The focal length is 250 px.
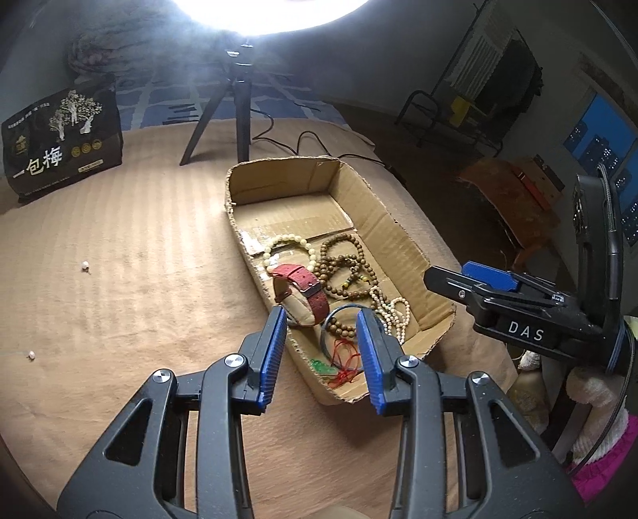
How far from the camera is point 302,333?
0.226m

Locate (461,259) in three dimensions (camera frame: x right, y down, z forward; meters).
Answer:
(0.638, 0.033, 0.975)

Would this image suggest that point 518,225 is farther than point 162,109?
Yes

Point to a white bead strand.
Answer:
(393, 310)

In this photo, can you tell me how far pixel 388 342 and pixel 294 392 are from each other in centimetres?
15.2

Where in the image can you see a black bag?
(60, 140)

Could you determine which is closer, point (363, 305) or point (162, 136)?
point (363, 305)

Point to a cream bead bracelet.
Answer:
(295, 239)

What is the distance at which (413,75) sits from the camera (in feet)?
4.916

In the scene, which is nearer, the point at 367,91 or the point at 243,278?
the point at 243,278

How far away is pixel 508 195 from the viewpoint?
46.88 inches

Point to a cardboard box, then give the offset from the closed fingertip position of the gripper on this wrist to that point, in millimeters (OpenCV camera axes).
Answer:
[403,236], offset (100, -54, 152)

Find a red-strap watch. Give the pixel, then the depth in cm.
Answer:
(307, 288), 19.6 cm

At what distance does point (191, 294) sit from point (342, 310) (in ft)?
0.517

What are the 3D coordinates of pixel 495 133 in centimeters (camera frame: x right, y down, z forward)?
(177.6, -119.8, 180.2)

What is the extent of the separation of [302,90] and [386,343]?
0.862 m

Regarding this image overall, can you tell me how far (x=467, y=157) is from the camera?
6.556 ft

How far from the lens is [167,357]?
0.577 feet

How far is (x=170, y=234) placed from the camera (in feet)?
0.815

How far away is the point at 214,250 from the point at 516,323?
277 mm

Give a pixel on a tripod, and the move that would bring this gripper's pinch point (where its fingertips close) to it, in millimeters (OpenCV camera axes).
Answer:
(239, 116), offset (-103, -210, 141)

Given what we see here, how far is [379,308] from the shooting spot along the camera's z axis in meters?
0.264

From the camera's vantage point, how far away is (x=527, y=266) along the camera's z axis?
47.04 inches
